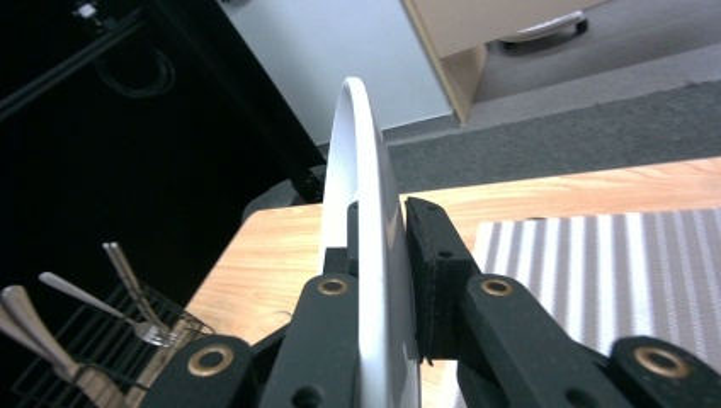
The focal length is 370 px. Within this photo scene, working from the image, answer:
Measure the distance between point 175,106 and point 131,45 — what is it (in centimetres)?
26.1

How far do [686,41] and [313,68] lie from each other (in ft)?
4.637

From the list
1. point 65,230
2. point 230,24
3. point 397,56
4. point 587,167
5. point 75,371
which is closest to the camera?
point 75,371

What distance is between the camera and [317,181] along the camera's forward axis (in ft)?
6.029

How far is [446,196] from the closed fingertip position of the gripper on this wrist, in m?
0.392

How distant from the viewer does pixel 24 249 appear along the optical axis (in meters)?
1.125

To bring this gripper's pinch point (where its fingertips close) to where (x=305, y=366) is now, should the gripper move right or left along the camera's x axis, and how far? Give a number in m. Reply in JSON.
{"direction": "left", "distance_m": 0.017}

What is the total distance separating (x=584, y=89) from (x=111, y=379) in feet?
5.317

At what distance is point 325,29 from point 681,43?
1297 millimetres

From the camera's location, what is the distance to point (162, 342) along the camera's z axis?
51.9 centimetres

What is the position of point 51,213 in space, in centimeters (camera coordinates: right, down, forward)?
(-99.3, 3.2, 118.3)

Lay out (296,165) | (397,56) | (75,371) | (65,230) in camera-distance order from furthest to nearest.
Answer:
1. (296,165)
2. (397,56)
3. (65,230)
4. (75,371)

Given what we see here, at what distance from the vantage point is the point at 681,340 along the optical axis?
260mm

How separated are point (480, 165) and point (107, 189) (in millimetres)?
1368

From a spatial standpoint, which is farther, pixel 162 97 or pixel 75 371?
pixel 162 97

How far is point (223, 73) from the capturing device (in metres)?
1.484

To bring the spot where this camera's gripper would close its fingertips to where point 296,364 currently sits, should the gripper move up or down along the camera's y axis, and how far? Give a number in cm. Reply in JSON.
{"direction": "down", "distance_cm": 1.7}

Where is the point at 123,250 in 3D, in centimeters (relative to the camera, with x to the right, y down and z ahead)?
(-87.0, 17.4, 135.4)

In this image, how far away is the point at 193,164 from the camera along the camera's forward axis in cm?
157.1

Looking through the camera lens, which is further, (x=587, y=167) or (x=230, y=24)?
(x=230, y=24)

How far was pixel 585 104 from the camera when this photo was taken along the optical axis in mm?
1324

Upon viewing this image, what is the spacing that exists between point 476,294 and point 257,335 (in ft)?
1.587

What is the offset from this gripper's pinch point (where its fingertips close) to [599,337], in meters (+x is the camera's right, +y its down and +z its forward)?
(0.179, 0.098, 0.174)

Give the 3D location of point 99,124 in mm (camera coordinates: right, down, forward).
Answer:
(-922, -280, 1301)

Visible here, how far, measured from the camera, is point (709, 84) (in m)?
1.110

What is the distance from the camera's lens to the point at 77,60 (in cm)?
124.8

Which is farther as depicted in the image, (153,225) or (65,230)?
(153,225)
